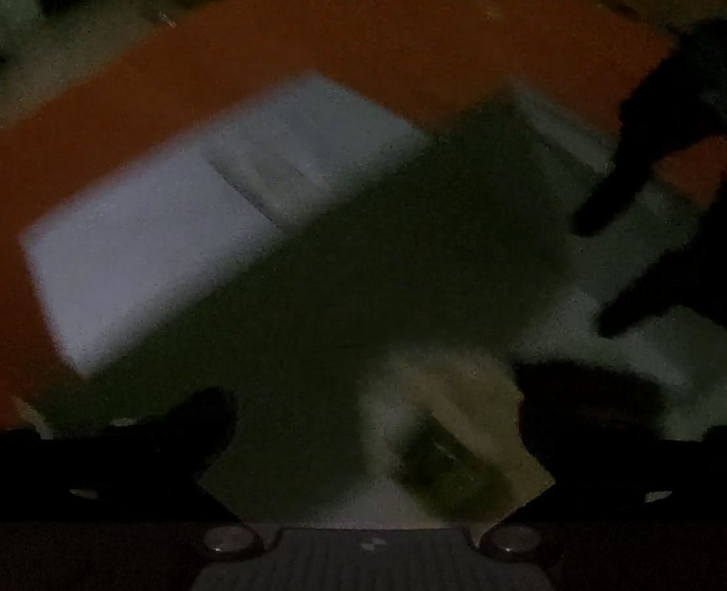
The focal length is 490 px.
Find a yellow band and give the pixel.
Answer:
(446, 465)

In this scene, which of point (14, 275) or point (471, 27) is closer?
point (14, 275)

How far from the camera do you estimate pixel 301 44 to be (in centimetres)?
58.1

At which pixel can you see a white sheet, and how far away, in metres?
[167, 219], 0.384 metres

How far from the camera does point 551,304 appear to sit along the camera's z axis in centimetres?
34.1

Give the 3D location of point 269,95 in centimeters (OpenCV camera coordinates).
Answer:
(-10.8, -22.5, 51.2)

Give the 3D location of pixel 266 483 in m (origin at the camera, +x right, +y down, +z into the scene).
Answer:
(-0.059, 0.113, 0.275)

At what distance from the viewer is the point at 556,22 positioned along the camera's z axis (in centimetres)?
61.4

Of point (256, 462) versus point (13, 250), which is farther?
point (13, 250)

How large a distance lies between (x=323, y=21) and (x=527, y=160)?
46.5 centimetres

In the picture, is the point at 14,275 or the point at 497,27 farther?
the point at 497,27

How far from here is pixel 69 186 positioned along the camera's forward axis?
45.2cm

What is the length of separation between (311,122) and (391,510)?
352 mm

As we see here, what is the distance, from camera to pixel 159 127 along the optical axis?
49.5 cm

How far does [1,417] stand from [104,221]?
0.651 feet

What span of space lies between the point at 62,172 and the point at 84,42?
2.255 meters

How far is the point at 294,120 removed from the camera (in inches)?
17.92

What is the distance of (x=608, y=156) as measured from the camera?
0.270 meters

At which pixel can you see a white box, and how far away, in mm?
(148, 251), 366 mm

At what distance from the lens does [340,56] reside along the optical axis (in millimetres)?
555
